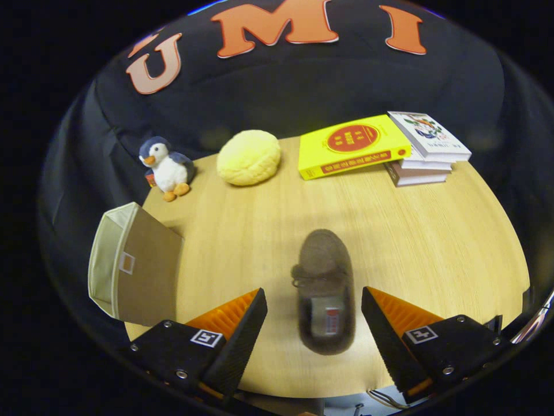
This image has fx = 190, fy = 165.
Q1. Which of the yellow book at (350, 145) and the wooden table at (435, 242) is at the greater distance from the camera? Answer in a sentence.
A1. From the camera's viewpoint, the farther of the yellow book at (350, 145) and the wooden table at (435, 242) is the yellow book.

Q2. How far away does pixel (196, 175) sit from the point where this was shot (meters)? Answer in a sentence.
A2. Relative to the camera, pixel (196, 175) sits at a depth of 0.606m.

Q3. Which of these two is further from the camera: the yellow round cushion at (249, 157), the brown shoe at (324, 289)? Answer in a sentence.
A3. As for the yellow round cushion at (249, 157) and the brown shoe at (324, 289), the farther away is the yellow round cushion.

